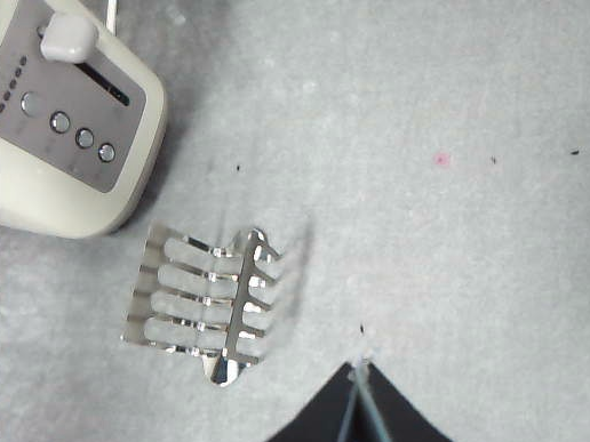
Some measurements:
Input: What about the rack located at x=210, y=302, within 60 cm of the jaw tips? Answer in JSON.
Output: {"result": true}
